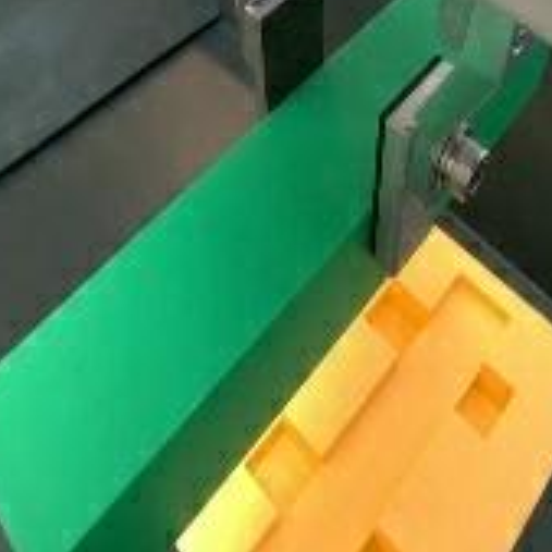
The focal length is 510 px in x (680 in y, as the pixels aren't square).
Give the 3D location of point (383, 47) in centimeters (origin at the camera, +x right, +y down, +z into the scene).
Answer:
(3.2, -5.1, 15.0)

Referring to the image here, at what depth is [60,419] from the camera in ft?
0.333

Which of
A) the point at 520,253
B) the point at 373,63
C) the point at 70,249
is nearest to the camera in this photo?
the point at 373,63

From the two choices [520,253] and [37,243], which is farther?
[37,243]

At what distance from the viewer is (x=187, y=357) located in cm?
10.7

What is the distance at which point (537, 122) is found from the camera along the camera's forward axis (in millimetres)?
327

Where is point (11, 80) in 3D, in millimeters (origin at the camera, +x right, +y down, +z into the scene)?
(-240, -134, 484)

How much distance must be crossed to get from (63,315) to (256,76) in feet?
0.216

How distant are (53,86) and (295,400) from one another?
35.1cm

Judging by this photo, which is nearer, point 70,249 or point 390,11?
point 390,11

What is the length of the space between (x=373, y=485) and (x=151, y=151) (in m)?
0.317

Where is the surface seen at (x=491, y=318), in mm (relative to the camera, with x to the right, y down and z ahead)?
(144, 21, 329)

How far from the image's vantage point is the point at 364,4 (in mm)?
415

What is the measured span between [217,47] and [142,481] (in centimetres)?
50.3

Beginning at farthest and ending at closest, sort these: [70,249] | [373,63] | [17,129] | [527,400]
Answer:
[17,129] > [70,249] > [527,400] > [373,63]

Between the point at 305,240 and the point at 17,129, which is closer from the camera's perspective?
the point at 305,240

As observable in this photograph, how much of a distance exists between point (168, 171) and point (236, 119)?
7.8cm

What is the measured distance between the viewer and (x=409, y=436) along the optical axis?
0.298 m

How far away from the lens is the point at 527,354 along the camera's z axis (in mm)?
302

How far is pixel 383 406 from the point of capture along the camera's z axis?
307 millimetres

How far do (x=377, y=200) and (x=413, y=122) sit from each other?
0.023 metres

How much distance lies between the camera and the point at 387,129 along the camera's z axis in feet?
0.341

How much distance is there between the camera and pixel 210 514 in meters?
0.277
